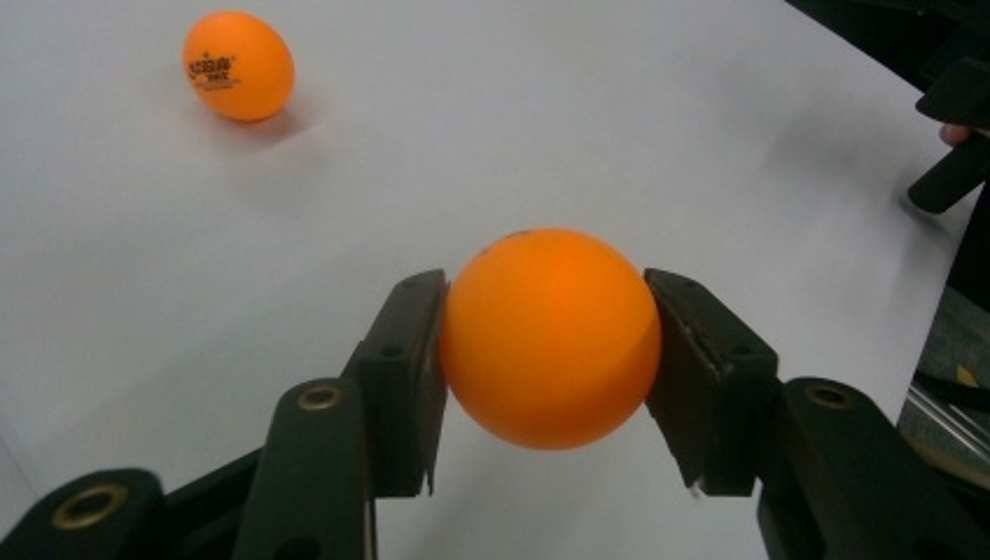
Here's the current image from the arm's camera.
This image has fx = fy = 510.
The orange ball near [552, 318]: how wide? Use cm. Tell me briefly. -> Best guess: 3 centimeters.
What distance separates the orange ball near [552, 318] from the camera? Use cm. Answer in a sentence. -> That's 7 centimeters.
